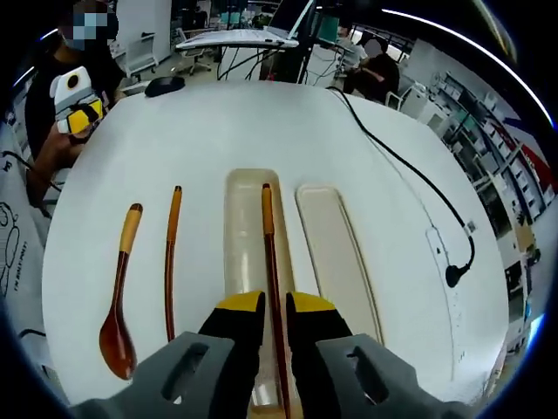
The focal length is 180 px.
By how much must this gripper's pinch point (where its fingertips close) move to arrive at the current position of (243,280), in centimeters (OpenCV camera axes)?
(-3.9, 0.5, 1.7)

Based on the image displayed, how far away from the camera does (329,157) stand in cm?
25.1

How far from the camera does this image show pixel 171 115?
250mm

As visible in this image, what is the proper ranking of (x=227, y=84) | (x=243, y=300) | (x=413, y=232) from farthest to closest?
1. (x=227, y=84)
2. (x=413, y=232)
3. (x=243, y=300)

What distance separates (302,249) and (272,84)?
0.403 meters

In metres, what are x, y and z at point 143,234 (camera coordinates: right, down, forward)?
(-0.131, 0.025, 0.144)

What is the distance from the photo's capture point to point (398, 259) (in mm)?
181

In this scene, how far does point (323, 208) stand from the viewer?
0.199 meters

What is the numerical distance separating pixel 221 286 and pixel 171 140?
207mm

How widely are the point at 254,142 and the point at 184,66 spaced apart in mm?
3670

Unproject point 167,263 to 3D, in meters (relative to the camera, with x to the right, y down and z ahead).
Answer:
(-0.094, 0.046, 0.133)

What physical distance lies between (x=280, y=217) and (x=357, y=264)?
0.306ft

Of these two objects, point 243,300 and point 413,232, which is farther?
point 413,232

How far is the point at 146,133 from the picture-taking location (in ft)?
0.719

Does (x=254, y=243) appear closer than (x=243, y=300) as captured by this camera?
No

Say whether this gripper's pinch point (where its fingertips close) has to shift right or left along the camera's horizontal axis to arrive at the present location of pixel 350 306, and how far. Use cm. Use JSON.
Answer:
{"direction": "right", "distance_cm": 5.8}

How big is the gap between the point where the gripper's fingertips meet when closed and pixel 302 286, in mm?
28

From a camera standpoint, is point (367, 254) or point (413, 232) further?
point (413, 232)

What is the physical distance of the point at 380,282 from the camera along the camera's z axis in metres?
0.163

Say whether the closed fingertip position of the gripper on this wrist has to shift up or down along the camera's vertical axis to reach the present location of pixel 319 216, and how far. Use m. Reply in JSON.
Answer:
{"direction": "up", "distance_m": 0.047}

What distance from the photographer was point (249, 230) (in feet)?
0.559

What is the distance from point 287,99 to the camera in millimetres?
335

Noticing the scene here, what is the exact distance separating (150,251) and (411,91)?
3423 mm

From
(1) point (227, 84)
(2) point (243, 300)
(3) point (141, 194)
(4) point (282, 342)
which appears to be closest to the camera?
(2) point (243, 300)

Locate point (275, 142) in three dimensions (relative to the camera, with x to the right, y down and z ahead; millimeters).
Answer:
(-2, -93, 246)

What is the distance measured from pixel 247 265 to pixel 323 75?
1.898m

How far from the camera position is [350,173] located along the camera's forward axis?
242 mm
